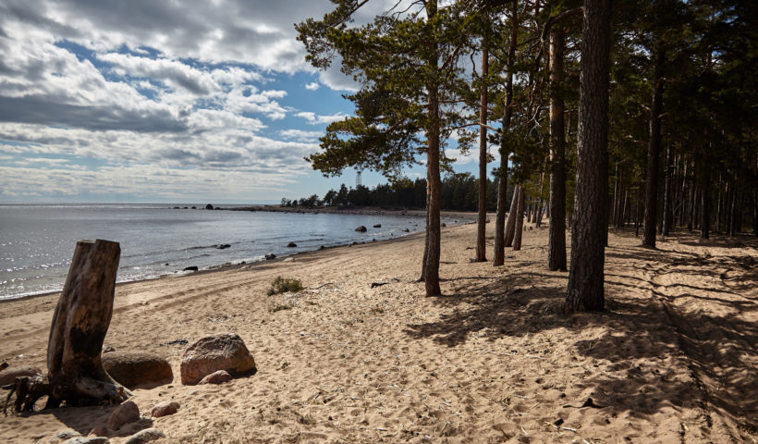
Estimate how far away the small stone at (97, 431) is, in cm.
419.9
